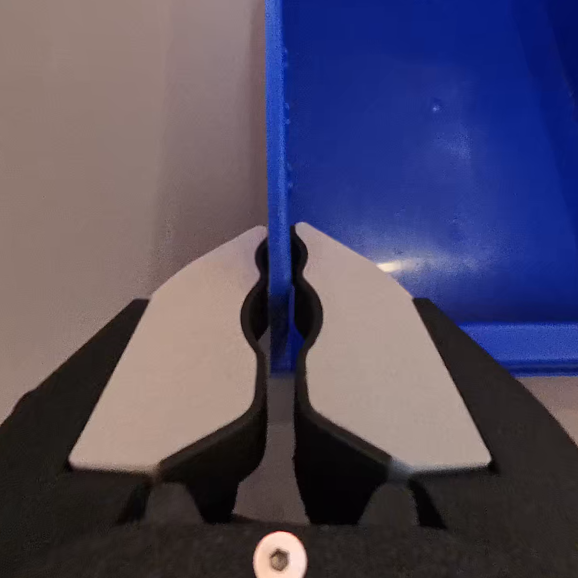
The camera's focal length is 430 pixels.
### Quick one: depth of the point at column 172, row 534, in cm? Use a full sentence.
Along the camera's viewing axis, the point at column 172, row 534 is 5.3 centimeters out.

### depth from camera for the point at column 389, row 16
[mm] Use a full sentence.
The z-distance from the camera to the point at column 389, row 16 is 257 millimeters.

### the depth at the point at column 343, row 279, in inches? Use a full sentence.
The range from the camera to the point at column 343, row 279 is 4.0 inches.

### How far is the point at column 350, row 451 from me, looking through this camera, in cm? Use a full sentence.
The point at column 350, row 451 is at a depth of 6.8 centimeters.

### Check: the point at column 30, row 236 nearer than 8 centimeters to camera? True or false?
false

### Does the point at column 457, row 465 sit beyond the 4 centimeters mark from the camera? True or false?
true

